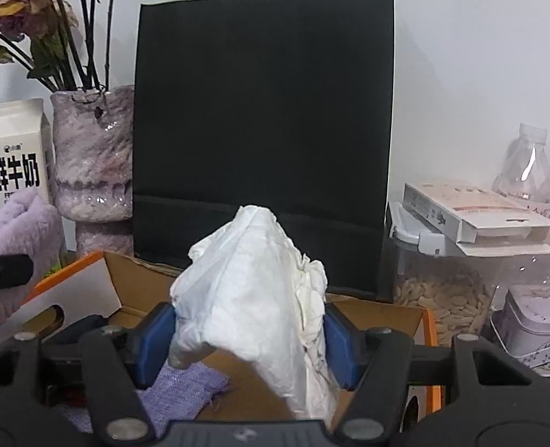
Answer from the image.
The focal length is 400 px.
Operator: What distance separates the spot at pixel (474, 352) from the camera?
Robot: 8.2 cm
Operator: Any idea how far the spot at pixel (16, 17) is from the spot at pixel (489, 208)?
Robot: 46.2 cm
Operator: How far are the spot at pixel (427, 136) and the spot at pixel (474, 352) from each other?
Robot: 37.2 cm
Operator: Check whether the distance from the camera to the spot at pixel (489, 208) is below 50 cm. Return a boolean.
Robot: true
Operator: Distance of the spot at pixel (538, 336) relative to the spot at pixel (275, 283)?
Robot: 31.2 cm
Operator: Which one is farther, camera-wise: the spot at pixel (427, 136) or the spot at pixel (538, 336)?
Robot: the spot at pixel (427, 136)
